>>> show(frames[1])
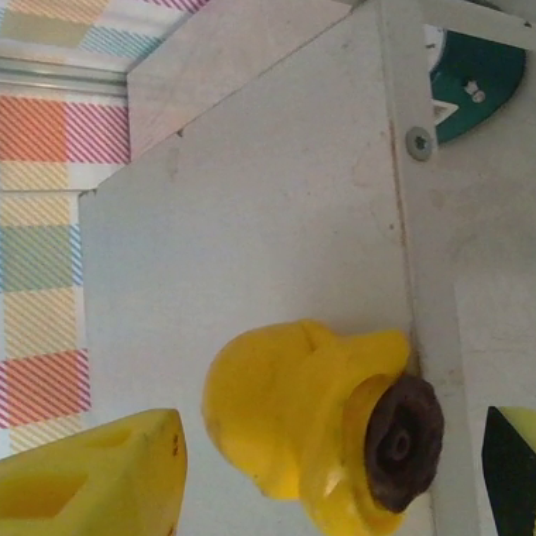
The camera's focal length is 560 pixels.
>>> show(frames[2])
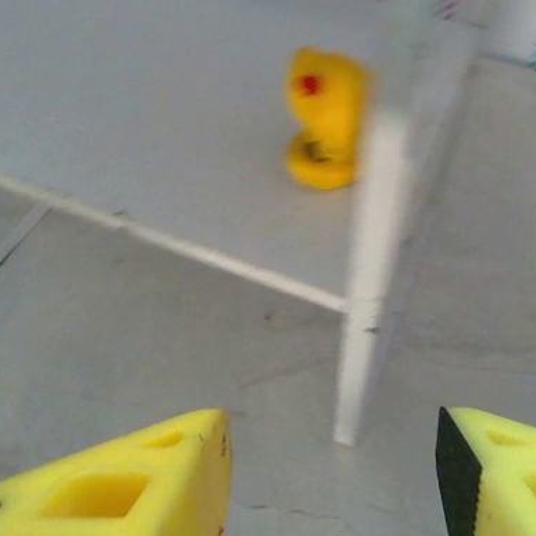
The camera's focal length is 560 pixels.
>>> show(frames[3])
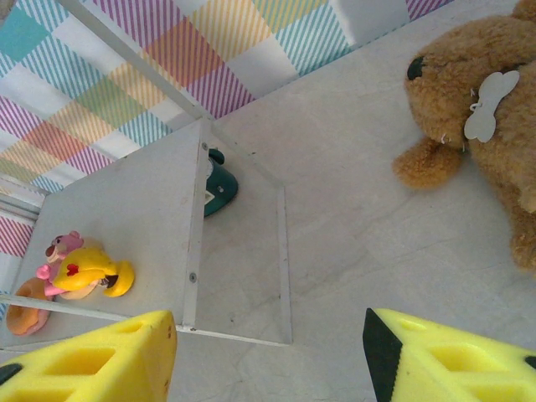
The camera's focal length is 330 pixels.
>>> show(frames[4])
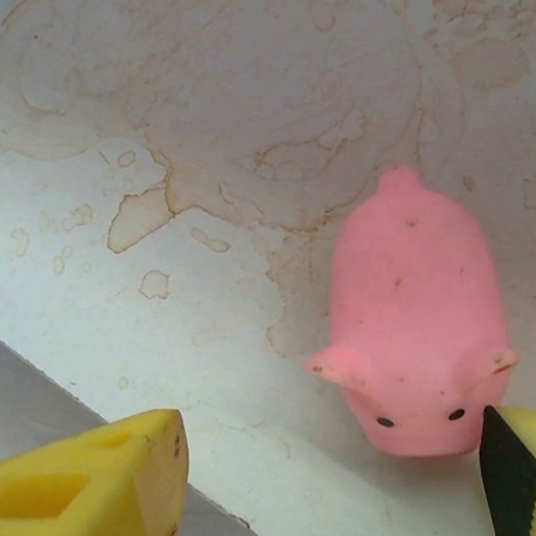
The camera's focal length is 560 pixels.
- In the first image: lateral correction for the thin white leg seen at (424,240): Right
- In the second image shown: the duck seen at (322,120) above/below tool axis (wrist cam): Up by 0.016 m
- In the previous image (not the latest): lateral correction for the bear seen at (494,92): Right
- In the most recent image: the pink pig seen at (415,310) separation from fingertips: 0.025 m
